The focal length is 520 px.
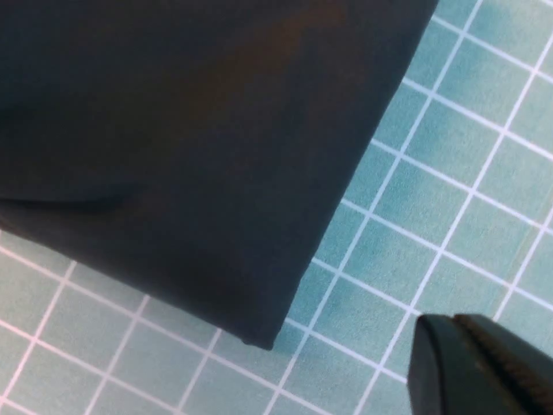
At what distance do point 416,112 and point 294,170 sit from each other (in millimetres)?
80

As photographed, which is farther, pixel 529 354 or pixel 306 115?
pixel 306 115

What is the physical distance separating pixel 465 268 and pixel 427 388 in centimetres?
23.2

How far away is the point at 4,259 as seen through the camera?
30.9 cm

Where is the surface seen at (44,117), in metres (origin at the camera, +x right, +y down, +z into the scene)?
(-0.132, -0.051, 0.295)

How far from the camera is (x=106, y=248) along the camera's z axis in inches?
11.62

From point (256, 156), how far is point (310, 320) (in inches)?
3.99

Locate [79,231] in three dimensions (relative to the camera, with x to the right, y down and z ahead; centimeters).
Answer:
(-11.1, 1.4, 29.4)

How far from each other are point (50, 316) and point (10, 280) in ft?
0.106

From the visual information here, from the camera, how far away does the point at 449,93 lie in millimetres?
306

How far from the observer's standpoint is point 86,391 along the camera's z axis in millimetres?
309

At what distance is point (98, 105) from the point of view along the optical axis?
0.973 feet

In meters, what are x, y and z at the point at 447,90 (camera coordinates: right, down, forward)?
(0.099, -0.068, 0.306)

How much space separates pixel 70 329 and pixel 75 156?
0.103 m

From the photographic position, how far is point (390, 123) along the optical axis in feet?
1.006

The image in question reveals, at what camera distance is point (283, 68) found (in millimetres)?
294

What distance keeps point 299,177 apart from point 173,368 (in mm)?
136

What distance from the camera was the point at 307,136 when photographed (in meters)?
0.295

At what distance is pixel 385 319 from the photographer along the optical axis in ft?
1.009

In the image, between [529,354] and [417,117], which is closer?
[529,354]

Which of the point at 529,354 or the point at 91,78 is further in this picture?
the point at 91,78
